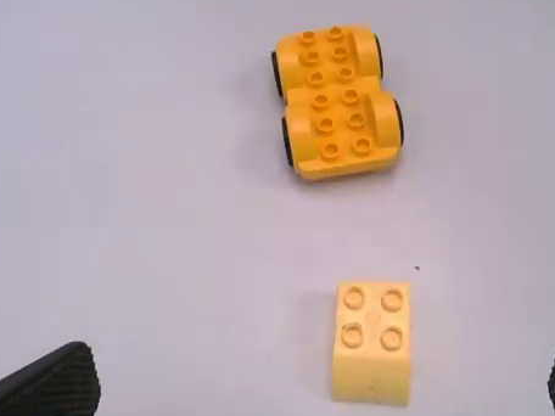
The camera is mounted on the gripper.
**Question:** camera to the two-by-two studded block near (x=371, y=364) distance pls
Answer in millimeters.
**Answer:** 193 mm.

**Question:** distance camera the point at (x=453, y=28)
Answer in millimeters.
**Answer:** The depth is 292 mm.

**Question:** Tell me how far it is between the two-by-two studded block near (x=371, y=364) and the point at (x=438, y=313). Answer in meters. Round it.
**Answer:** They're about 0.05 m apart.

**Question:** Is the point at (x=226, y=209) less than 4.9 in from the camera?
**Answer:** no

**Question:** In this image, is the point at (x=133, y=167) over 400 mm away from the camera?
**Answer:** no

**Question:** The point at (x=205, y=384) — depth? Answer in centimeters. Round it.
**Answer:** It's about 22 cm away.

